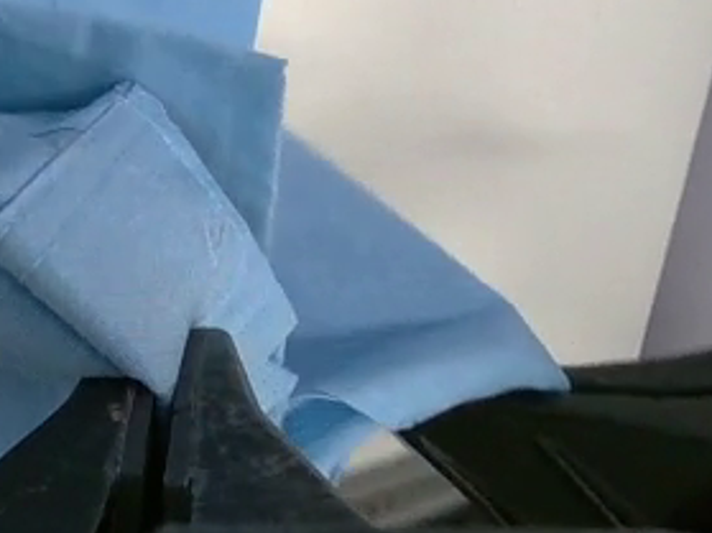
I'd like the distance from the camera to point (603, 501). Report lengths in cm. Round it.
Approximately 25 centimetres

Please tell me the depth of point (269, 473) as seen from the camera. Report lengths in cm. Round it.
Approximately 9 centimetres

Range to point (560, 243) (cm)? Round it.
Approximately 63 centimetres

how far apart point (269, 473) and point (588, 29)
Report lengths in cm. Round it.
Approximately 53 centimetres

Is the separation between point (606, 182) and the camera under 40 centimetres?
No

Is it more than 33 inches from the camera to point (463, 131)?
No

